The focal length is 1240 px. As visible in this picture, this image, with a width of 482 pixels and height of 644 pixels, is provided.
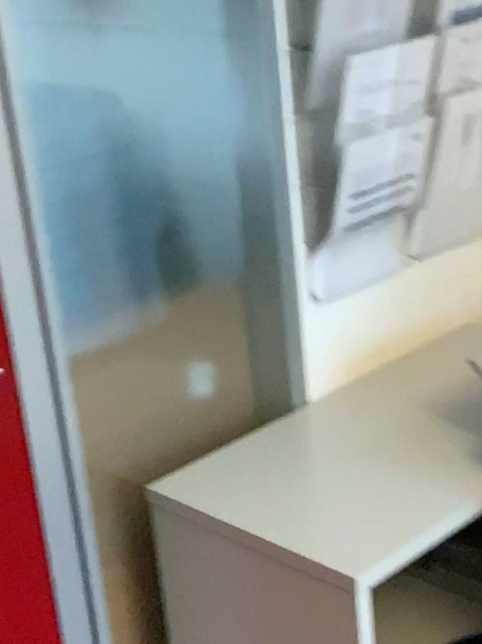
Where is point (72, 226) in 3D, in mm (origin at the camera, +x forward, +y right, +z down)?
(1939, -258, -147)

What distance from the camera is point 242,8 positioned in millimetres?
1853

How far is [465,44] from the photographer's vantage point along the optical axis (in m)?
2.02

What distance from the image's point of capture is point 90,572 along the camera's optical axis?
180cm

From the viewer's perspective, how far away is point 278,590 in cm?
170

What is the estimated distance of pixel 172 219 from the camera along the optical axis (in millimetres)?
2785

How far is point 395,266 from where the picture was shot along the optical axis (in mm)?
2104

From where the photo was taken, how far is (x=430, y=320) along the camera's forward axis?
2225mm

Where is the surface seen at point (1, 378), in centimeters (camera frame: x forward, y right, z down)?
(164, -31, 7)

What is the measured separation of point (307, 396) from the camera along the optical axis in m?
2.10

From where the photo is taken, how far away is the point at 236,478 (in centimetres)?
184
